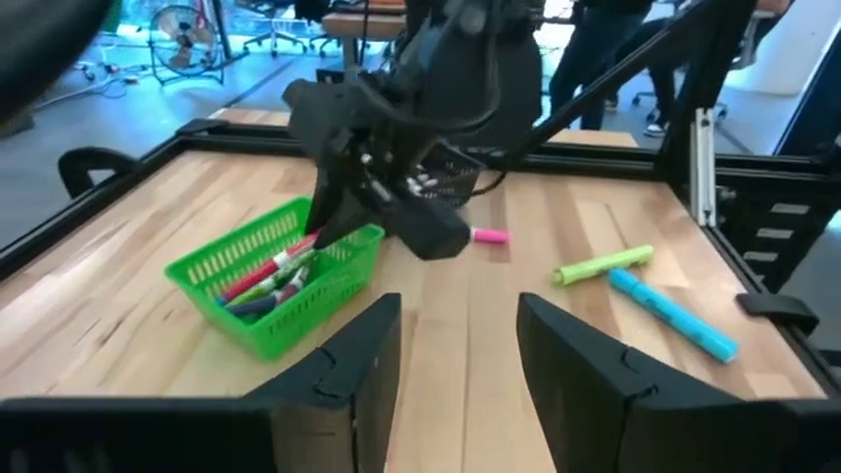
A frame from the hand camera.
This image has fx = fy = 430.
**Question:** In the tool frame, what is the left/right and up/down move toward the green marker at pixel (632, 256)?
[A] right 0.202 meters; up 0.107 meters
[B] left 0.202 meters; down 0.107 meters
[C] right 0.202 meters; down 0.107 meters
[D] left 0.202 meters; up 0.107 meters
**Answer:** C

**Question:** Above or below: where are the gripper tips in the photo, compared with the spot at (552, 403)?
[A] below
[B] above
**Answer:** B

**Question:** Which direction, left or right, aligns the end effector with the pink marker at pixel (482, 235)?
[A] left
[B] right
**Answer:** B

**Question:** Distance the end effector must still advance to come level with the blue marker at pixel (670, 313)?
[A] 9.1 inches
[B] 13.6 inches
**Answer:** A

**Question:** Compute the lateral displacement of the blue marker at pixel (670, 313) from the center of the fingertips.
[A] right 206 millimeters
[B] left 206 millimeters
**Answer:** A

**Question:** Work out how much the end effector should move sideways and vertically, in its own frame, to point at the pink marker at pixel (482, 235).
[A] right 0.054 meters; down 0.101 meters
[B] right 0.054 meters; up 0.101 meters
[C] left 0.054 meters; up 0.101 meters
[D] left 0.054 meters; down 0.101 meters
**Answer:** A

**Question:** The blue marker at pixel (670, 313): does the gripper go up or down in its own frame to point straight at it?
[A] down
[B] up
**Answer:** A

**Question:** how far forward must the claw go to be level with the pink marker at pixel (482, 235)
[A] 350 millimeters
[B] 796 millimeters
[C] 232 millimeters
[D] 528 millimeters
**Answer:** A

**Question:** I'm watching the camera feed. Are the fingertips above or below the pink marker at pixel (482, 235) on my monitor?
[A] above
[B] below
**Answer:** B

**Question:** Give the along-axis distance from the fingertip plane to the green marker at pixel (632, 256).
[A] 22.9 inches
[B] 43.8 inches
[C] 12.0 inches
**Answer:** C

